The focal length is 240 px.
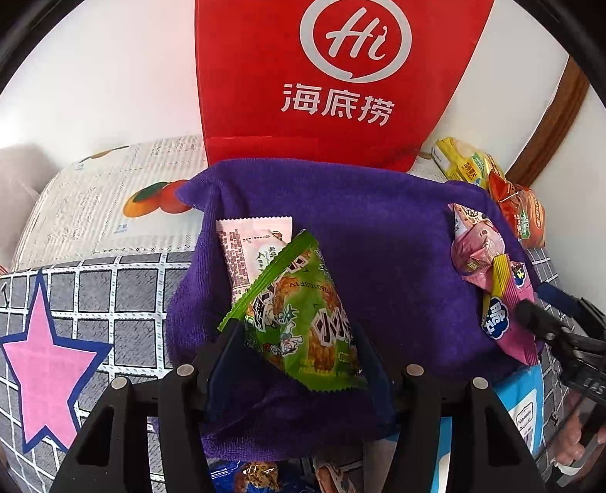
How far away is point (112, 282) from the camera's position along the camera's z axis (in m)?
0.137

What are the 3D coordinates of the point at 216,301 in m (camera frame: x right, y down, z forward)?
(-0.049, 0.031, 0.126)

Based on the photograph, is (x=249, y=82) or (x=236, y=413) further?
(x=249, y=82)

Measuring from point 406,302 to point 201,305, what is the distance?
0.493ft

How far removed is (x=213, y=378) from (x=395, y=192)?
0.217 m

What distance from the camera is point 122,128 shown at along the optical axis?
21.8 cm

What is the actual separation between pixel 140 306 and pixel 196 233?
75 mm

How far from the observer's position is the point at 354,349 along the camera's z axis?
0.107 m

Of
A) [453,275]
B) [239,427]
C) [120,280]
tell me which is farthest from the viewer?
[453,275]

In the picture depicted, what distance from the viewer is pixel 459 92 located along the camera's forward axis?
259mm

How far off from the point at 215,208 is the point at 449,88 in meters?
0.230

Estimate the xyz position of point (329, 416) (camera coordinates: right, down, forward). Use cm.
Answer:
(1.6, 9.6, 10.9)

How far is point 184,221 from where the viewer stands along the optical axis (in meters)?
0.186

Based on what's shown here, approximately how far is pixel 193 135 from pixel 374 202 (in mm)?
240

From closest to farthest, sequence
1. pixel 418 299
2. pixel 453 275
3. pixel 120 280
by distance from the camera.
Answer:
1. pixel 120 280
2. pixel 418 299
3. pixel 453 275

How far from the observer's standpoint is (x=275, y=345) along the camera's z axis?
100mm

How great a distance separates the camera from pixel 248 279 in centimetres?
14.3

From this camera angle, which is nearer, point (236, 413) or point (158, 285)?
point (236, 413)

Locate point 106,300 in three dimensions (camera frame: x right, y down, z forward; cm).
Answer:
(-14.8, 3.8, 12.9)

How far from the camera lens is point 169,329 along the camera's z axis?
0.102 metres

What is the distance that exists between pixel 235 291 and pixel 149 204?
137 mm

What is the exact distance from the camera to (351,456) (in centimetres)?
10.4
